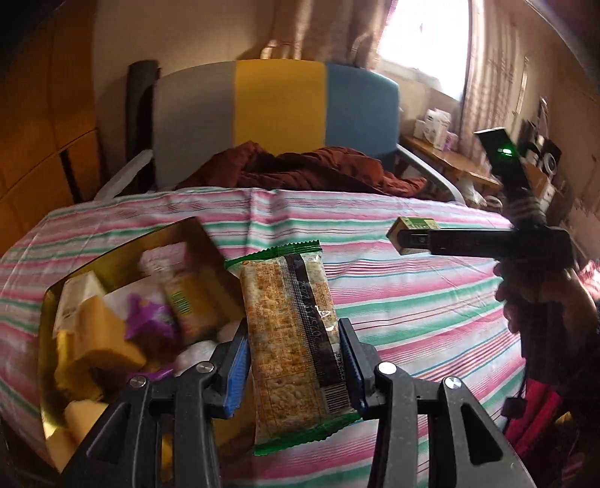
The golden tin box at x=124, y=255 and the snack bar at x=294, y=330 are 27.8 centimeters apart.
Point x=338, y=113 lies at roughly 80.7 centimeters from the camera.
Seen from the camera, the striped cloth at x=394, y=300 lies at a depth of 27.9 centimeters.
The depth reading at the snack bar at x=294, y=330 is 10.2 centimeters.
